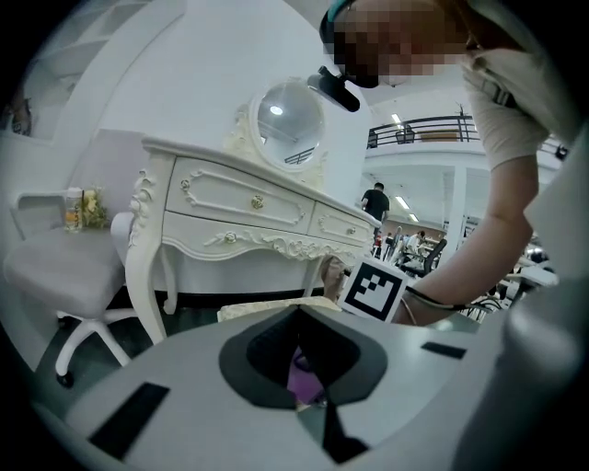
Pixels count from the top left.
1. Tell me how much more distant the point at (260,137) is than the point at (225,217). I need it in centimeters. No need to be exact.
32
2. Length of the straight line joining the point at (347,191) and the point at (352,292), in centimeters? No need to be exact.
109
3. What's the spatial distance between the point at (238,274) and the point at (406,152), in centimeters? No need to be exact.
334
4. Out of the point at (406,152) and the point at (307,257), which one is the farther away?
point at (406,152)
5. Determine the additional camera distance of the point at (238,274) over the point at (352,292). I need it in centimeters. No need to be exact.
64
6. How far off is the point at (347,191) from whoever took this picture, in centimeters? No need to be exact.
107
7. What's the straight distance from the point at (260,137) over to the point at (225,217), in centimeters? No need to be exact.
56
